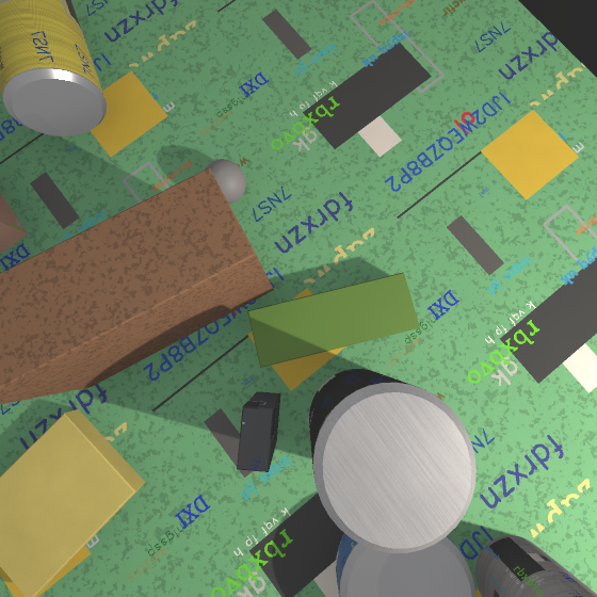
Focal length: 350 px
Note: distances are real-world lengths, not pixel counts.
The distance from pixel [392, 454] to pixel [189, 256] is 0.131 m.
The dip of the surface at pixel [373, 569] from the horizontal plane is 0°.
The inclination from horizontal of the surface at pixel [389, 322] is 0°.
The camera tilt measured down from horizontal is 82°.
